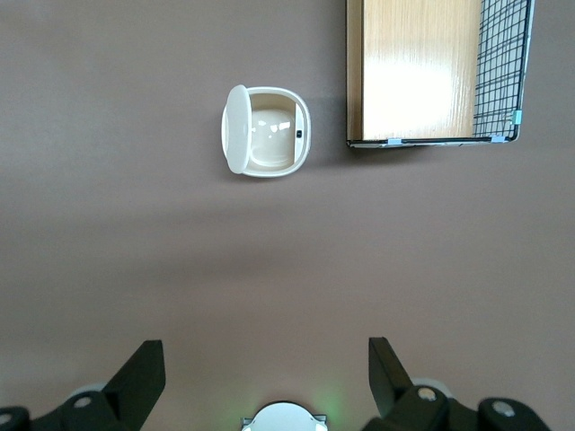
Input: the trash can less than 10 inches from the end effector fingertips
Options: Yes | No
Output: No
